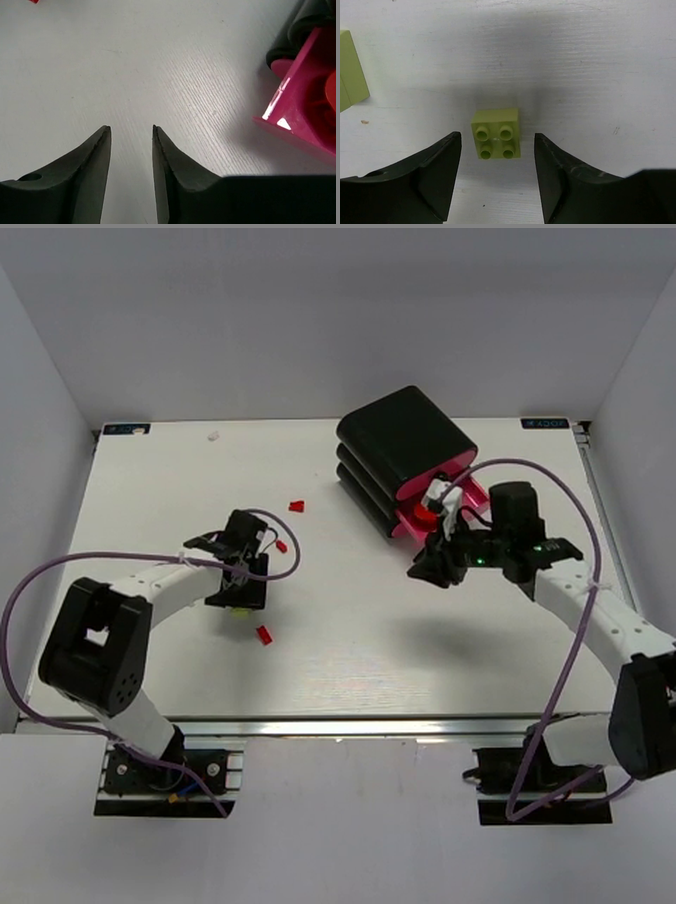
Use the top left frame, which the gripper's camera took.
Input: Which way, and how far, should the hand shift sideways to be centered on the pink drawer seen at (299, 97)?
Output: Maybe 0.132 meters right.
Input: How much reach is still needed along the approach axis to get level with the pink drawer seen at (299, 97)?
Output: The pink drawer seen at (299, 97): 0.050 meters.
